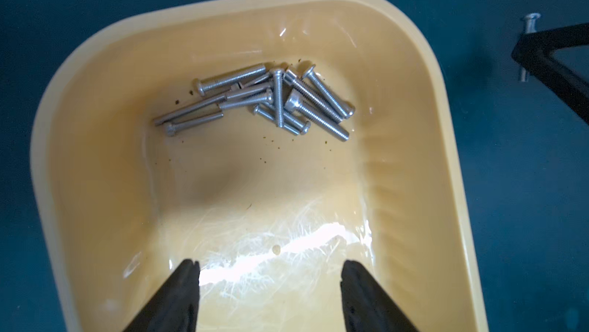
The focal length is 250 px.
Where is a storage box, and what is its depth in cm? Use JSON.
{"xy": [86, 158], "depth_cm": 10.2}
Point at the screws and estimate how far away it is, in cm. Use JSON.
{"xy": [267, 98], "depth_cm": 14.9}
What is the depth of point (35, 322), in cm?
14.2
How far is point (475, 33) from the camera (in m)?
0.177
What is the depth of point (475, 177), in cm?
18.0
